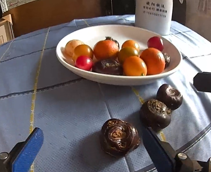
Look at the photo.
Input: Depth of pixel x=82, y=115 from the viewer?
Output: about 164 millimetres
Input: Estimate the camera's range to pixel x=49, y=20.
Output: about 917 millimetres
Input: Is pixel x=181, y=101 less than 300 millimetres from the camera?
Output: yes
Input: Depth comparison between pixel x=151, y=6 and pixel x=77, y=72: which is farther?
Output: pixel x=151, y=6
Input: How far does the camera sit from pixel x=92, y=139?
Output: about 139 millimetres
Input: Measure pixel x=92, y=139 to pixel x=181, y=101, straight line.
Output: about 132 millimetres
